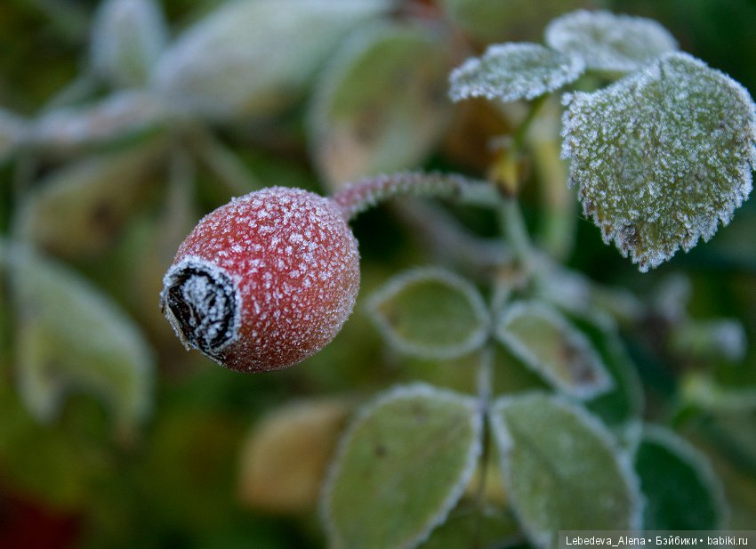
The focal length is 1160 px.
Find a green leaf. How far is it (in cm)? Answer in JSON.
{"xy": [76, 343], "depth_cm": 16.8}
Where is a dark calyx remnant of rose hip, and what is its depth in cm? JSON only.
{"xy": [202, 307], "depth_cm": 9.8}
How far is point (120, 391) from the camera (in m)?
0.166
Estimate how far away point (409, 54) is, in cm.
16.8
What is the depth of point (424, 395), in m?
0.131
